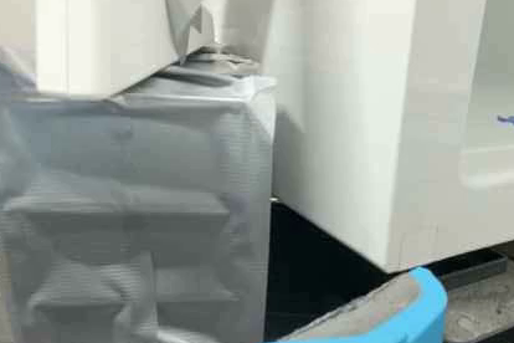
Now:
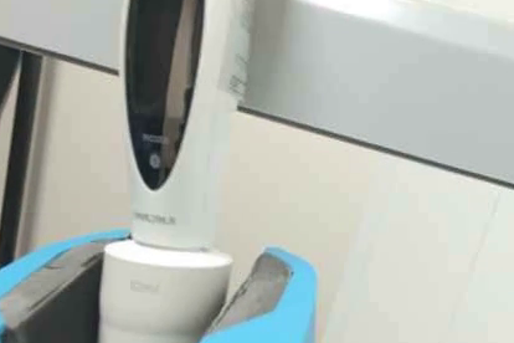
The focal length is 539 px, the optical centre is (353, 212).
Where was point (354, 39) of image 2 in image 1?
out of view
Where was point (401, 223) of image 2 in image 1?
out of view
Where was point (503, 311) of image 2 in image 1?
out of view
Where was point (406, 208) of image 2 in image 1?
out of view
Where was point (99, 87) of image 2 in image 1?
out of view
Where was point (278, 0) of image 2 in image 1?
out of view
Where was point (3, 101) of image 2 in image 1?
out of view
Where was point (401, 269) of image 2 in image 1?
out of view
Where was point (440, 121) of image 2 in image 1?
out of view
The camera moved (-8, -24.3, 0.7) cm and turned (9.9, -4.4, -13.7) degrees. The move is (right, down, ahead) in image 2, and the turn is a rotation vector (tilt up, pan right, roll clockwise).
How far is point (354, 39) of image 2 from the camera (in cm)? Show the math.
Same point in image 1: out of view, so can't triangulate
Depth by eye: about 17.6 cm
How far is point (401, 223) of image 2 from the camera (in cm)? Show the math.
Same point in image 1: out of view, so can't triangulate
Depth by eye: about 39.9 cm
